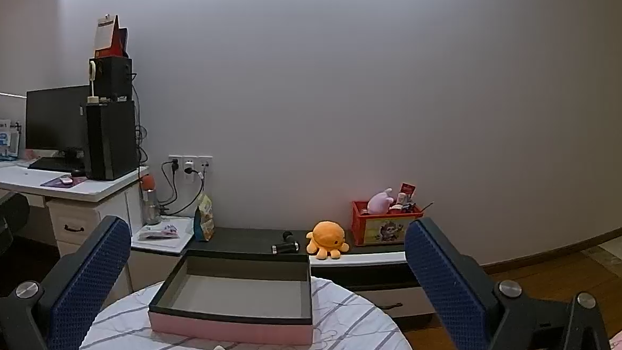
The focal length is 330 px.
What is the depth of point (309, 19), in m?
1.56
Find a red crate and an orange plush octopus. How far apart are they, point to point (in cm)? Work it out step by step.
Red crate: pixel (385, 229), depth ≈ 140.1 cm
Orange plush octopus: pixel (326, 239), depth ≈ 134.8 cm
Offset across the image ≈ 29.3 cm
Depth offset = 140.1 - 134.8 = 5.3 cm
Straight-line distance = √(offset across the image² + depth offset²) = √(29.3² + 5.3²) = 29.8 cm
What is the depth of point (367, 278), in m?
1.26
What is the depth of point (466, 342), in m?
0.07
